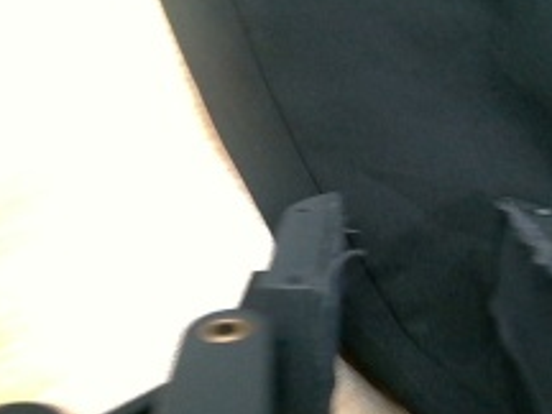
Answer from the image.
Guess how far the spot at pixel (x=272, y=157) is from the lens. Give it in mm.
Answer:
It's roughly 113 millimeters from the lens.
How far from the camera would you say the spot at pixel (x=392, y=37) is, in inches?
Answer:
5.0 inches from the camera.
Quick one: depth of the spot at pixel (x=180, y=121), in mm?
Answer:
I'd estimate 133 millimeters.
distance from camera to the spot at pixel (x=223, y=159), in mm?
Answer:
Roughly 122 millimeters.
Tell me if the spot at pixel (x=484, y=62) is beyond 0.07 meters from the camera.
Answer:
yep
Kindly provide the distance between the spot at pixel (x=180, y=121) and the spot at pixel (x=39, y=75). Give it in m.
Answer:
Around 0.037 meters, point to point.
